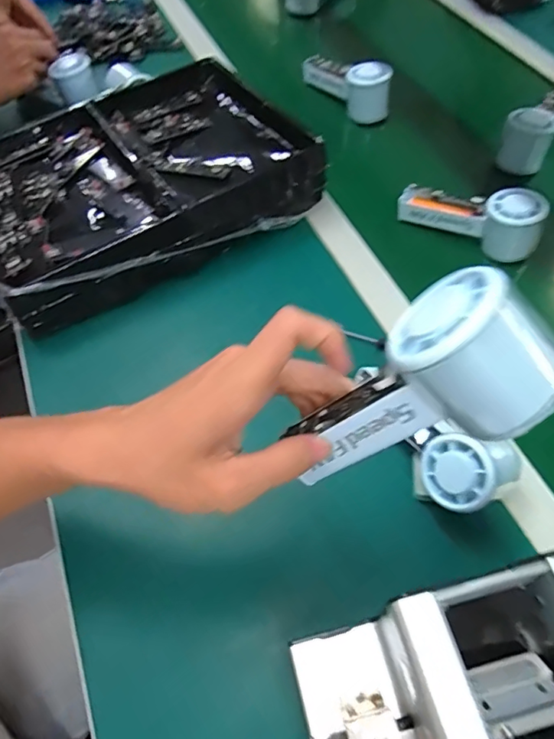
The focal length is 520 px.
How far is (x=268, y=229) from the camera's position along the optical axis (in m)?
0.605

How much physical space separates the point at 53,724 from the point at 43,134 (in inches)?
26.11

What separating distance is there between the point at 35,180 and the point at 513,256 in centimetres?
55.5

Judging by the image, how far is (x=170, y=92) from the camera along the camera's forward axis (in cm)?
71.0

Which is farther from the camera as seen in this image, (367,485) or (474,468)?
(367,485)

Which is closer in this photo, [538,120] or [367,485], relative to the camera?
[367,485]

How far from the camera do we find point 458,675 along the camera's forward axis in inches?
9.65

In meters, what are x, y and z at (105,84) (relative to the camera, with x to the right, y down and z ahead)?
(-0.245, -0.408, 0.746)

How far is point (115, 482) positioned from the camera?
0.268 metres

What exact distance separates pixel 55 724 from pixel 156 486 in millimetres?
420

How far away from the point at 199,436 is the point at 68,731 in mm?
461

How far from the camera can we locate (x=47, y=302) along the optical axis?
20.16 inches

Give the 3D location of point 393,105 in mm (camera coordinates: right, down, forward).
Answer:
(163, -368, 727)

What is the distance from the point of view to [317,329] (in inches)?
9.74

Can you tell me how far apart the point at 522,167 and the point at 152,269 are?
1.560 feet

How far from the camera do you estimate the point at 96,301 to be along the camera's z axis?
0.544 metres

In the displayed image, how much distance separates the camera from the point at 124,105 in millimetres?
687

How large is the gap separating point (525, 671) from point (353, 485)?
0.668 feet

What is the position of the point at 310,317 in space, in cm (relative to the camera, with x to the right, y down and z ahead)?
(1.6, -2.4, 24.6)

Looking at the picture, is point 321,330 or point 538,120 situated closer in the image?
point 321,330

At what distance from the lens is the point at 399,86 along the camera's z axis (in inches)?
28.06

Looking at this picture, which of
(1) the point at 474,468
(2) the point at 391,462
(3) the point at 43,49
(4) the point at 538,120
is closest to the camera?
(1) the point at 474,468

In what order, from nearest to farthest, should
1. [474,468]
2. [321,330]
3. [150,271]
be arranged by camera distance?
1. [321,330]
2. [474,468]
3. [150,271]
